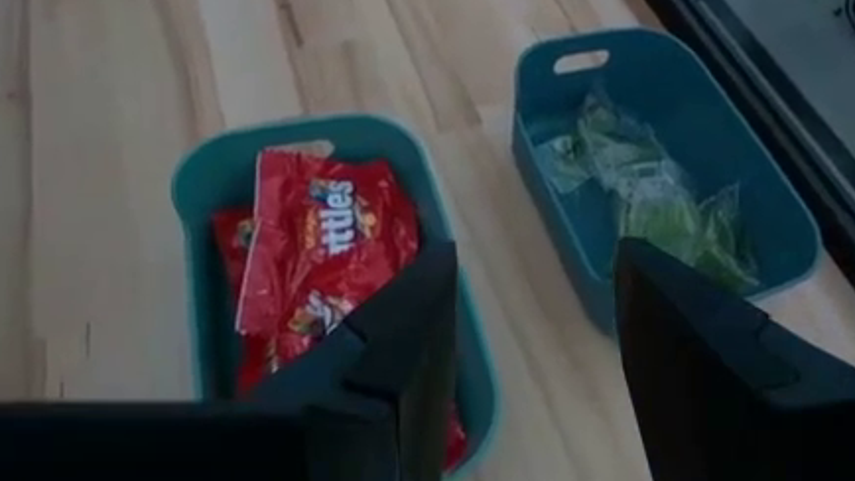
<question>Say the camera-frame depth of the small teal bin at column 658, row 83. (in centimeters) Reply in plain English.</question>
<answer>Somewhere near 35.5 centimeters.</answer>
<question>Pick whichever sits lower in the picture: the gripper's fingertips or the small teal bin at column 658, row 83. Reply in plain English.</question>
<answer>In the picture, the gripper's fingertips appear lower than the small teal bin at column 658, row 83.</answer>
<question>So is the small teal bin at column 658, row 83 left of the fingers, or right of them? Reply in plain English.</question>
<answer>I'm going with right.</answer>
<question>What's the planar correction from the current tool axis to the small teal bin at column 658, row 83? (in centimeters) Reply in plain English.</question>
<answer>It's 9.8 centimeters to the right and 3.1 centimeters down.</answer>
